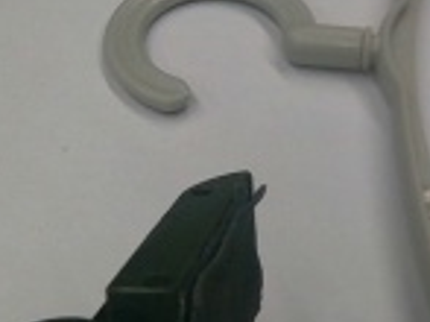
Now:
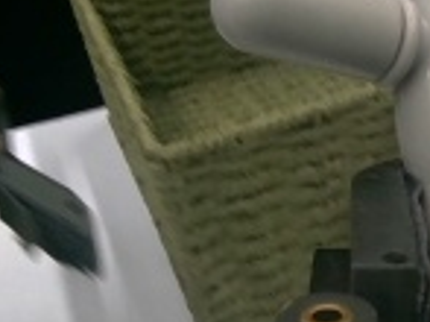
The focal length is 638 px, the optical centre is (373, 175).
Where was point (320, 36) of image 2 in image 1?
moved
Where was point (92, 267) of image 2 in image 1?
moved
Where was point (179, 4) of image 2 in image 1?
out of view
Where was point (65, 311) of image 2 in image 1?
out of view
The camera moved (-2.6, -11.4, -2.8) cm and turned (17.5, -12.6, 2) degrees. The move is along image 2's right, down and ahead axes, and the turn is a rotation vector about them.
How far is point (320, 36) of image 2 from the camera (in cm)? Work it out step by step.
In image 1: it moved, so can't triangulate
Depth by eye ≈ 8.7 cm
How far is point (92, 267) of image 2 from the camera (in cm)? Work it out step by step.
In image 1: it moved, so can't triangulate
Depth by eye ≈ 19.0 cm
